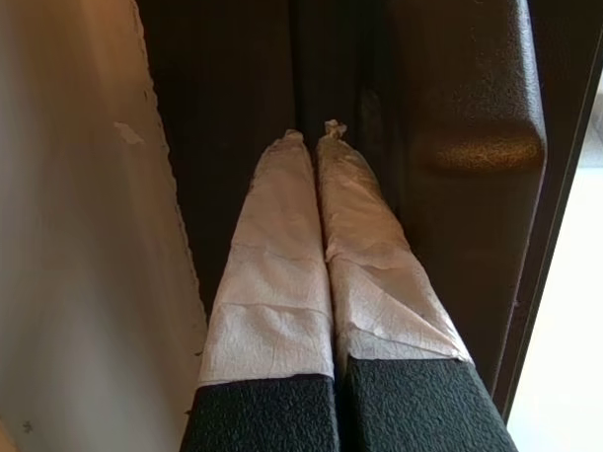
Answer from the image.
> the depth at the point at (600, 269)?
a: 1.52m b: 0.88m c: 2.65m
a
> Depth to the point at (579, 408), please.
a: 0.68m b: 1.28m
b
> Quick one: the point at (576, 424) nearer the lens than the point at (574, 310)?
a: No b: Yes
b
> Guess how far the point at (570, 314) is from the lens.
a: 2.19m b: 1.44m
b
